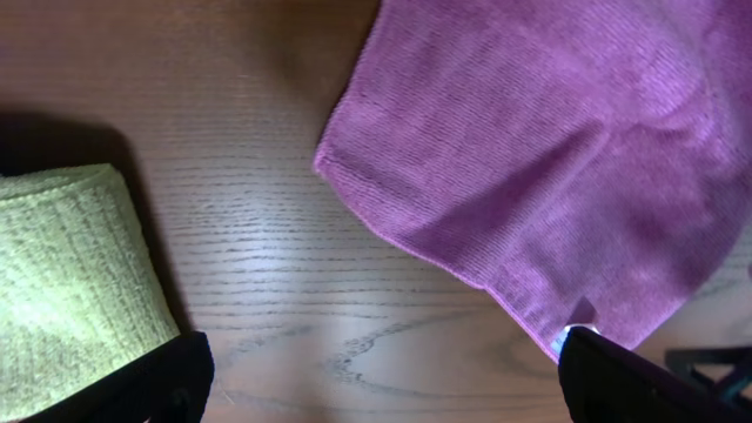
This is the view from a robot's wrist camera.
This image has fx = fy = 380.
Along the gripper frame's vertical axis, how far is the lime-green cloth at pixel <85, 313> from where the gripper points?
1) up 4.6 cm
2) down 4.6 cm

2

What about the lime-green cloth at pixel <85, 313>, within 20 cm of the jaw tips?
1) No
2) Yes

2

